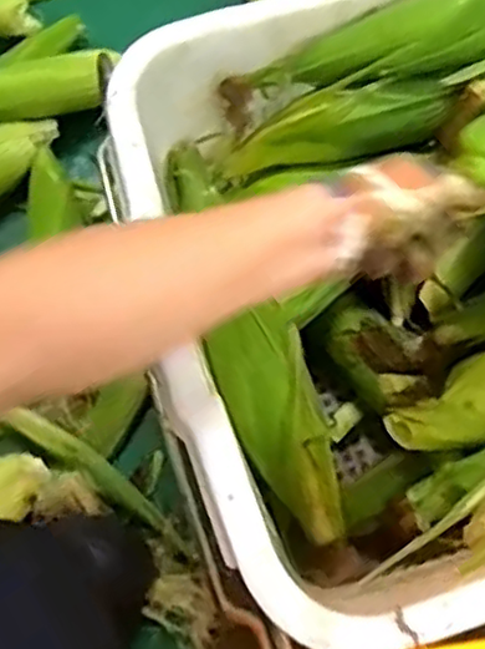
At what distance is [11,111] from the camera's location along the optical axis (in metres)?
0.769

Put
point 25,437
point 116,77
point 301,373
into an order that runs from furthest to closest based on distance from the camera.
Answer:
point 25,437 → point 301,373 → point 116,77

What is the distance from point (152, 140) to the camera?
23.90 inches

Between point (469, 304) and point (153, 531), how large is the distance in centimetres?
32.8

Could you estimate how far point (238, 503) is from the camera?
0.445 meters

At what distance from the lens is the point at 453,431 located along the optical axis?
61.5cm

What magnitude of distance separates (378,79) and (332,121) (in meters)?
0.049

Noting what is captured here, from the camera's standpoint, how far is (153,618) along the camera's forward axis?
0.695 metres

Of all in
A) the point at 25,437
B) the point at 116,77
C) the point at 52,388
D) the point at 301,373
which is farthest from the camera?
the point at 25,437

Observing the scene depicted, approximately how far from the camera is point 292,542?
64.0cm

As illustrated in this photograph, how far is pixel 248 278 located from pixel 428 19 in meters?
0.284

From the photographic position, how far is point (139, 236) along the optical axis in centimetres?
38.6

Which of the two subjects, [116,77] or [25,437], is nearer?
[116,77]

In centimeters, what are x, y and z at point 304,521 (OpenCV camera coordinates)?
(4.9, 14.8, 62.4)

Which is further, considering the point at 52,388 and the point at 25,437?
the point at 25,437

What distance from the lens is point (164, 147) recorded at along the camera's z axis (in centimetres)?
62.2

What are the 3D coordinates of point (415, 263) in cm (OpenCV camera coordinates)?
(11.1, -3.9, 48.1)

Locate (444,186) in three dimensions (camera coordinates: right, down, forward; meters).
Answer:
(0.126, -0.086, 0.464)

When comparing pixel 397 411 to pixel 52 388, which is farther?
pixel 397 411

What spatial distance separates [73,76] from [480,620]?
62.6cm

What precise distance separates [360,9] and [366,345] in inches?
11.10

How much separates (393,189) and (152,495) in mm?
407

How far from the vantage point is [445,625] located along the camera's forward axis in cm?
42.1
